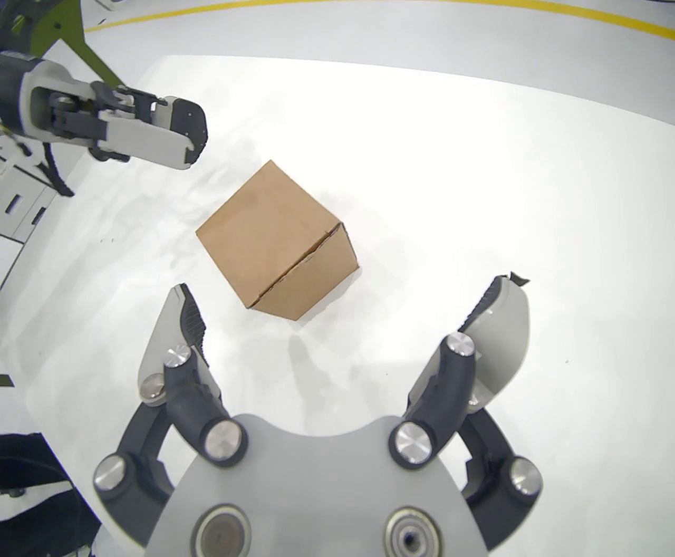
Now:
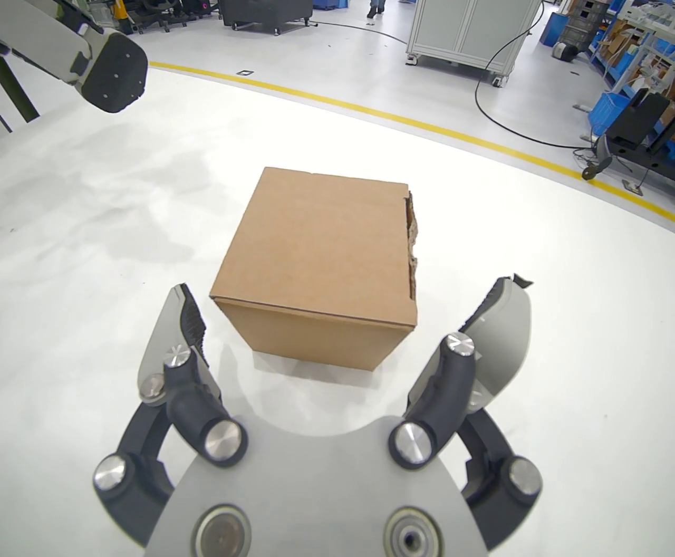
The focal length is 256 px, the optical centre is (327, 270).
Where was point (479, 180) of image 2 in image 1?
[484, 117]
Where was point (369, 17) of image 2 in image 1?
out of view
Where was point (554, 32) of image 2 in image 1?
out of view
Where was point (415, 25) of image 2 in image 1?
out of view
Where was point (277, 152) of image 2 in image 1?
[280, 130]
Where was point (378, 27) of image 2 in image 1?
out of view
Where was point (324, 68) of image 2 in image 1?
out of view
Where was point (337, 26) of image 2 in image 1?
out of view
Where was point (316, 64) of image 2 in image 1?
out of view
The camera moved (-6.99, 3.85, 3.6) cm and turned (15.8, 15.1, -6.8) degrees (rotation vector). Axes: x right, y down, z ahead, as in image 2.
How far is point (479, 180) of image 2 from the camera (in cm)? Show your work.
In image 1: (484, 117)
Lens distortion: too large to triangulate
Estimated depth ≈ 27.4 cm
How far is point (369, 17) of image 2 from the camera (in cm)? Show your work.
In image 1: out of view, so can't triangulate
Estimated depth ≈ 348.5 cm
